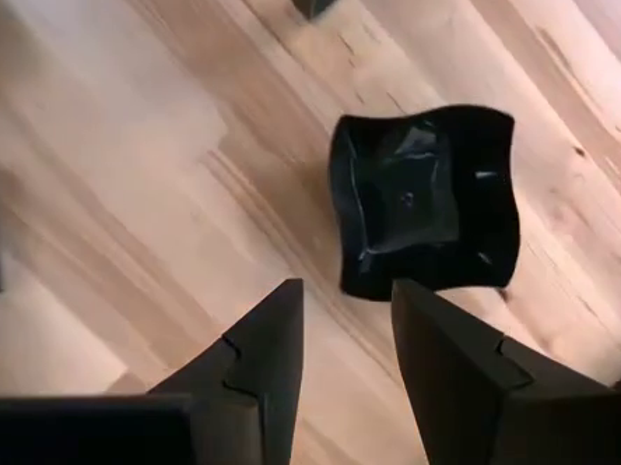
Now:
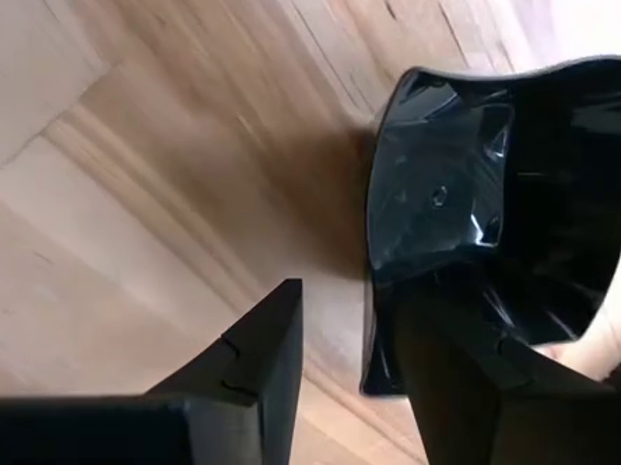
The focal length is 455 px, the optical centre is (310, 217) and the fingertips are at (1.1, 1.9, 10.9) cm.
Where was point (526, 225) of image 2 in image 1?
[471, 216]
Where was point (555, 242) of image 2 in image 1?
[487, 229]
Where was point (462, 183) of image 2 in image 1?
[423, 189]
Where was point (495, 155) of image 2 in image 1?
[438, 172]
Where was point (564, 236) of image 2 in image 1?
[491, 224]
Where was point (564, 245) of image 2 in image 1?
[492, 230]
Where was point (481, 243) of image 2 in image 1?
[446, 231]
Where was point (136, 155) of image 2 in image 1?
[239, 172]
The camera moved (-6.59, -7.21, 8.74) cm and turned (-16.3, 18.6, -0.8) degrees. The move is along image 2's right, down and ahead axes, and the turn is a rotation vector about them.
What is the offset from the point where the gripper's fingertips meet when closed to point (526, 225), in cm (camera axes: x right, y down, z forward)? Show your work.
Same point in image 1: (471, 216)
Lens distortion: small
With the camera's turn undone = (471, 216) rotated by (16.3, -18.6, 0.8) degrees = (320, 87)
Disparity in x = 320 - 526 = -206 px
Pixels from centre = 320 - 310 = 10 px
Depth = (focal length * move right - pixels from centre * move ahead) / disparity = (455 * (-6.59) - 10 * 8.74) / (-206) = (-2998.45 - 87.4) / (-206) = -3085.85 / (-206) = 15.0 cm
Right of the camera = (x - centre x) * depth / focal length = (526 - 310) * 15.0 / 455 = 7.1 cm
Down from the camera = (y - centre y) * depth / focal length = (225 - 217) * 15.0 / 455 = 0.3 cm
From the fingertips = (right, down, depth) - fingertips = (7.1, 0.3, 15.0) - (1.1, 1.9, 10.9) = (6.0, -1.6, 4.1) cm
Between the fingers? no
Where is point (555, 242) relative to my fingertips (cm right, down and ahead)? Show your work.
Same point in image 1: (487, 229)
Lens distortion: small
With the camera's turn undone = (487, 229) rotated by (16.3, -18.6, 0.8) degrees = (334, 101)
Disparity in x = 334 - 555 = -221 px
Pixels from centre = 334 - 310 = 24 px
Depth = (focal length * move right - pixels from centre * move ahead) / disparity = (455 * (-6.59) - 24 * 8.74) / (-221) = (-2998.45 - 209.76) / (-221) = -3208.21 / (-221) = 14.5 cm
Right of the camera = (x - centre x) * depth / focal length = (555 - 310) * 14.5 / 455 = 7.8 cm
Down from the camera = (y - centre y) * depth / focal length = (242 - 217) * 14.5 / 455 = 0.8 cm
From the fingertips = (right, down, depth) - fingertips = (7.8, 0.8, 14.5) - (1.1, 1.9, 10.9) = (6.7, -1.1, 3.6) cm
Between the fingers? no
